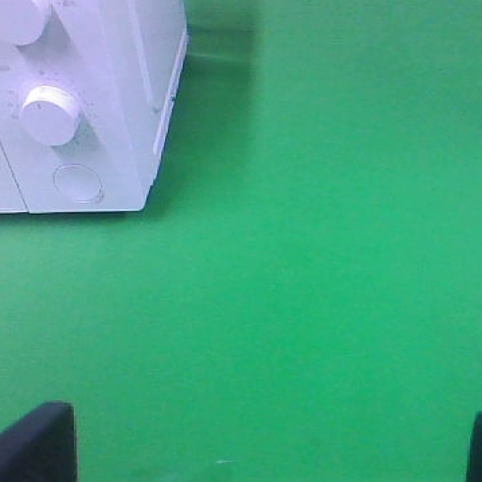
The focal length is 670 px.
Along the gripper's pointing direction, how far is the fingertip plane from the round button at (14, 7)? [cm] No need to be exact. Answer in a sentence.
The approach depth from the fingertips to the round button at (14, 7) is about 32 cm.
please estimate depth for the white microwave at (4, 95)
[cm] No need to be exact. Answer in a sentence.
In this image, the depth of the white microwave is roughly 45 cm.
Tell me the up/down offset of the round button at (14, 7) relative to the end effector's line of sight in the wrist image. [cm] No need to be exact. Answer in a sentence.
From the hand camera's perspective, the round button at (14, 7) is offset from the gripper centerline by 8 cm up.
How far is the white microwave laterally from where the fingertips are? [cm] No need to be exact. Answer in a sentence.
Laterally, the white microwave lies away from the gripper tips by 17 cm to the left.
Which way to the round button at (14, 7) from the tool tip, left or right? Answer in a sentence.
The side of the gripper that the round button at (14, 7) is on is the left.
